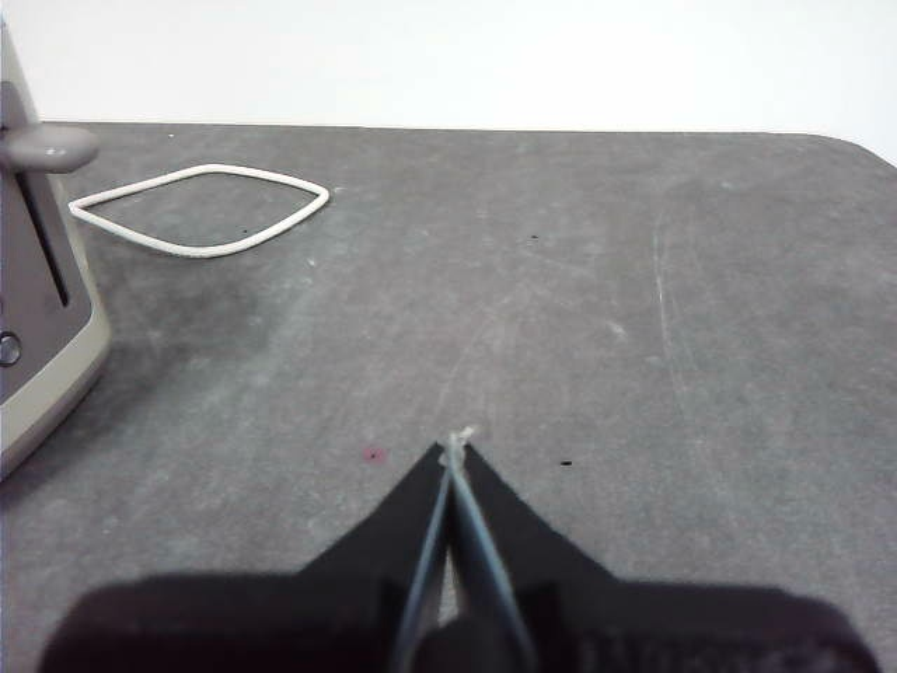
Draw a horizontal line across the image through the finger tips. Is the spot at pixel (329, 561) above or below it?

below

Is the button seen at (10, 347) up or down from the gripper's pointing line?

down

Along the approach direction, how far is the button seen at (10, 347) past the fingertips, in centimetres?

12.3

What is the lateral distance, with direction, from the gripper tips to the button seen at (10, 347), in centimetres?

left: 18.2

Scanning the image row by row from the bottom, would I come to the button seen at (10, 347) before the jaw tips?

no

